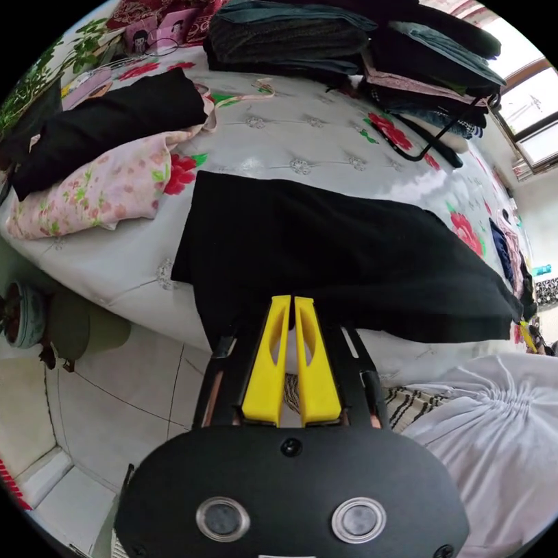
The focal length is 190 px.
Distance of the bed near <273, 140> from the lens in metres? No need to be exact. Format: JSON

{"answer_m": 0.30}

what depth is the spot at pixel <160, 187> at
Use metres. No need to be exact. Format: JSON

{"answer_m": 0.21}

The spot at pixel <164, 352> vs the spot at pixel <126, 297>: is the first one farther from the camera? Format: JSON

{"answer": true}

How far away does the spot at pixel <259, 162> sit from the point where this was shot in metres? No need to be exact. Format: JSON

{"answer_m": 0.28}

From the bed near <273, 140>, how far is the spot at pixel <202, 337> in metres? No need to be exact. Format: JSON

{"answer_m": 0.34}

